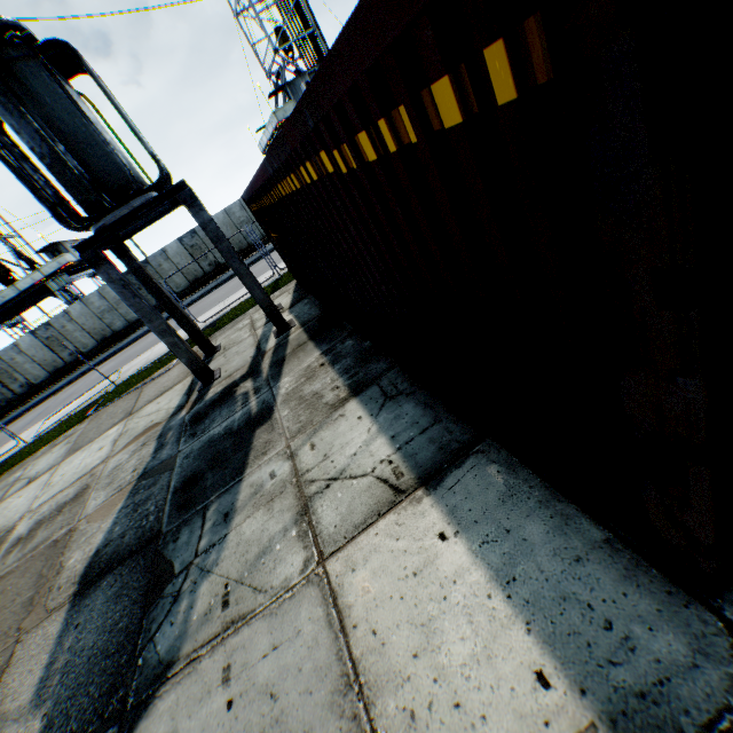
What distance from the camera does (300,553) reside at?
3408 mm

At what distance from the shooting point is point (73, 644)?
399cm

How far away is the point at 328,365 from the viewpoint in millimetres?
6199

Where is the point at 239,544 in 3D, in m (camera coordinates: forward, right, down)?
(3.90, -1.35, 1.90)

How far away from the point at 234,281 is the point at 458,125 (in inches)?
892

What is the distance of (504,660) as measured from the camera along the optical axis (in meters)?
2.09

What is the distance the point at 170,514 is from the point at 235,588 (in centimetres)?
214

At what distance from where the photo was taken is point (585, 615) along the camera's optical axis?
207 centimetres

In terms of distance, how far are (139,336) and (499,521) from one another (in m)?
25.7

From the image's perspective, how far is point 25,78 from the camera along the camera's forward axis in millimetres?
5812

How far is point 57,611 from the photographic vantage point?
15.1 ft

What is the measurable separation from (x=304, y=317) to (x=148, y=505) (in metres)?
5.05

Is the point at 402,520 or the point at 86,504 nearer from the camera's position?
the point at 402,520

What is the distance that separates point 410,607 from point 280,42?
41.4 meters

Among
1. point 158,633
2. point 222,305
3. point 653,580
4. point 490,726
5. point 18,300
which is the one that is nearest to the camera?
point 490,726

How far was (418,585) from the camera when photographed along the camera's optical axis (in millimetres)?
2652

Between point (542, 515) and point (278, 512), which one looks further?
point (278, 512)

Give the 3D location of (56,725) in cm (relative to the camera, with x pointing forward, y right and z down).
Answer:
(327, -277, 321)

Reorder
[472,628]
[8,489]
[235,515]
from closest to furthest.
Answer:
[472,628] < [235,515] < [8,489]

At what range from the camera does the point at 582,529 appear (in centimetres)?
241

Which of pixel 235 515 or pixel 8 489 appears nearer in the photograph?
pixel 235 515

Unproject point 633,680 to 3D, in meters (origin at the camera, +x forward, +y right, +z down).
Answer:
(1.79, 1.31, 1.54)

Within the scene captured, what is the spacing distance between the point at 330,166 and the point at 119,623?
5000 millimetres
